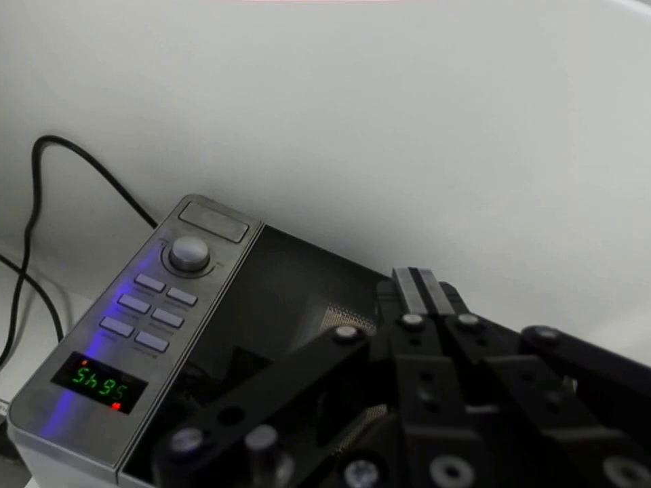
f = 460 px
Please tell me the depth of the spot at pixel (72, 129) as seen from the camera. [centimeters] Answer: around 45.0 cm
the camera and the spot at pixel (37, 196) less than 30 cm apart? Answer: no
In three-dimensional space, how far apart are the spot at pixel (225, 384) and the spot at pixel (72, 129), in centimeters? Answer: around 29.9 cm
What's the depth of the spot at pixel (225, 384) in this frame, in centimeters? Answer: around 33.4 cm
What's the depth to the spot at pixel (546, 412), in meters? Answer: around 0.086 m
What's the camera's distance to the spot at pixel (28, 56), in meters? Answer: around 0.406 m
